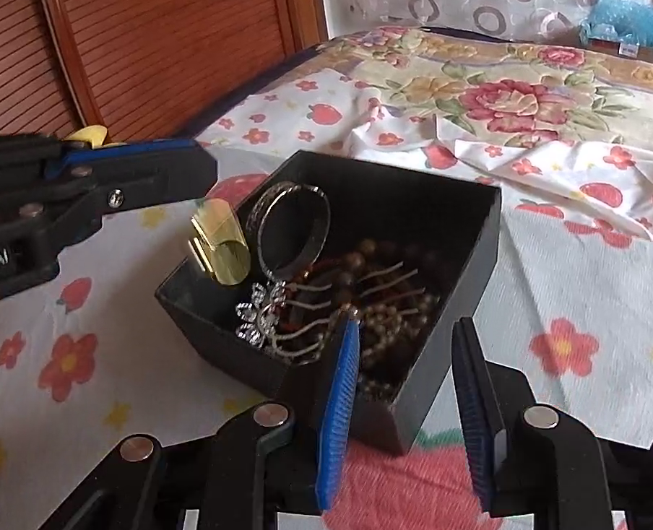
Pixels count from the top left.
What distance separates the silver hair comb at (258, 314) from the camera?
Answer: The silver hair comb at (258, 314) sits about 23.6 cm away.
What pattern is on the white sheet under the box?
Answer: Red strawberries and flowers
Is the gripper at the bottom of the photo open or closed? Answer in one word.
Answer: Open
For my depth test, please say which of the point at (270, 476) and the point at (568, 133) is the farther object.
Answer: The point at (568, 133) is further.
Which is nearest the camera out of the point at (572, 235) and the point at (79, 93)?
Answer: That's the point at (572, 235).
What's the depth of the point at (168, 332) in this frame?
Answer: About 26.3 cm from the camera.
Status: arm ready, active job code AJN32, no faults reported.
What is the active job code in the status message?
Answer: AJN32
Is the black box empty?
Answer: No, it holds jewelry.
